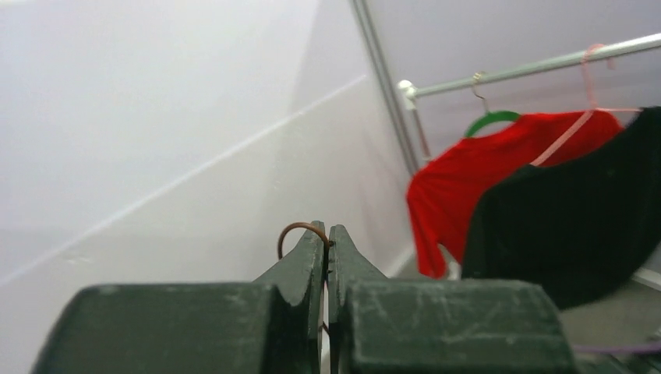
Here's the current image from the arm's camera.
the spot at x=244, y=100 z-depth = 74 centimeters.
sensor-to-spot at x=348, y=71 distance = 92 centimeters.
the spot at x=59, y=206 range from camera = 55 centimeters.
estimated 3D distance, the spot at x=348, y=71 to the spot at x=59, y=206 = 71 centimeters.
distance from camera to the spot at x=181, y=231 = 67 centimeters.
distance from camera to the spot at x=176, y=190 = 66 centimeters.
